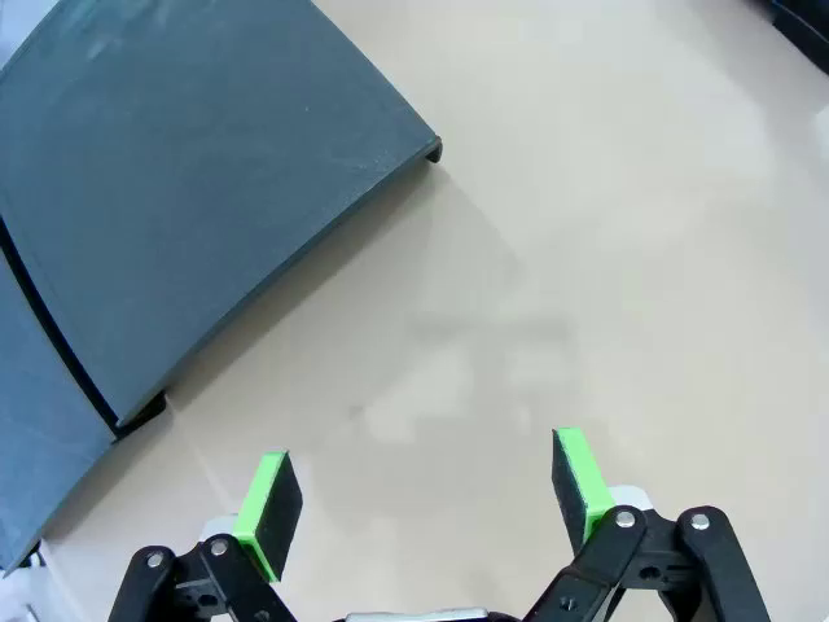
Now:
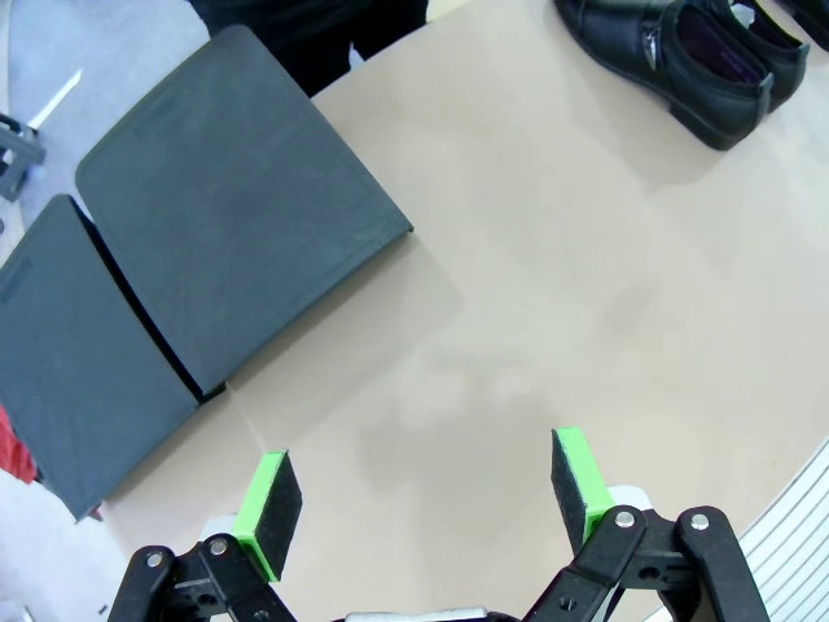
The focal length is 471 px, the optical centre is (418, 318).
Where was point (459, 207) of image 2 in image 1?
[509, 127]
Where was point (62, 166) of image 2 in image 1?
hidden
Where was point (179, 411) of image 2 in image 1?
[91, 446]
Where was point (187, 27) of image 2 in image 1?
out of view
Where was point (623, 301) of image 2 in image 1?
[752, 272]
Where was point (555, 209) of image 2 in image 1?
[650, 133]
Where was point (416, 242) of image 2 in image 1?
[445, 179]
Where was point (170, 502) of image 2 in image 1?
[113, 551]
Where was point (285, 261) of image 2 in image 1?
[229, 206]
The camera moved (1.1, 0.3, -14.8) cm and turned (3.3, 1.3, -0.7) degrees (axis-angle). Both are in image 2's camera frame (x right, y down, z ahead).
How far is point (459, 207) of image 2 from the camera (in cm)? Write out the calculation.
Match in image 1: (509, 127)
Lens distortion: too large to triangulate
Estimated depth ≈ 40.8 cm
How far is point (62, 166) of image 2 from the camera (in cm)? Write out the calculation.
Match in image 1: hidden, so can't triangulate
Estimated depth ≈ 158.2 cm
